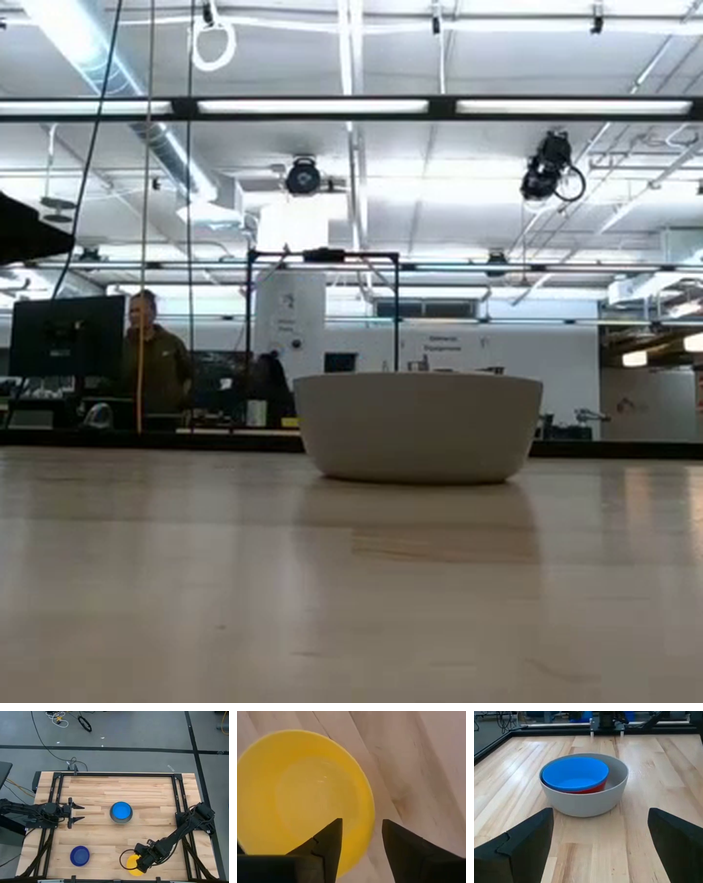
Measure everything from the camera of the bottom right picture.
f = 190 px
[request] How far away along the pointing direction is the light blue bowl @ (573, 773) from the gripper fingertips, in cm?
[reply] 29.1 centimetres
[request] Tell me the sideways offset of the light blue bowl @ (573, 773) relative to the end effector. (in cm)
[reply] left 3.4 centimetres
[request] Distance from the end of the fingers to the red bowl @ (601, 787), please. (in cm)
[reply] 22.6 centimetres
